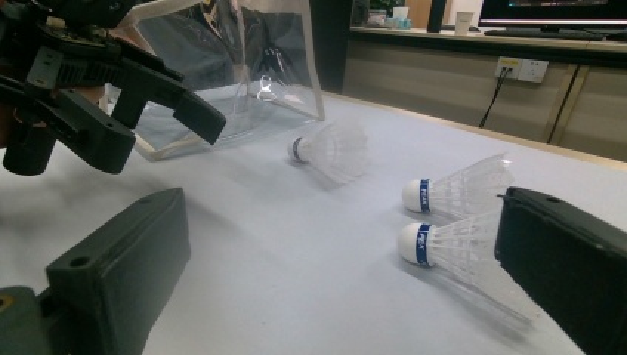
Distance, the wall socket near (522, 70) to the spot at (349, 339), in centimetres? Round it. 141 cm
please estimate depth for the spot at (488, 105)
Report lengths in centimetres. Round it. 135 cm
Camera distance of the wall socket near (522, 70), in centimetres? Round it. 122 cm
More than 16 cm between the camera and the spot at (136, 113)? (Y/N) Y
